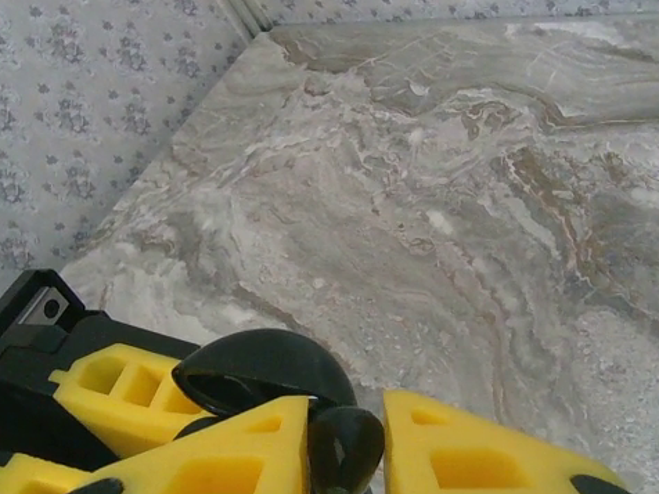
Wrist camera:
Pixel (170, 92) is at a depth of 766 millimetres.
Pixel (252, 21) appears at a camera distance of 816 millimetres.
Of pixel (435, 166) and pixel (422, 418), nearest the camera position is pixel (422, 418).
Pixel (615, 413) sits 309 millimetres from the camera.
Looking through the camera, pixel (98, 393) is about 142 millimetres away.
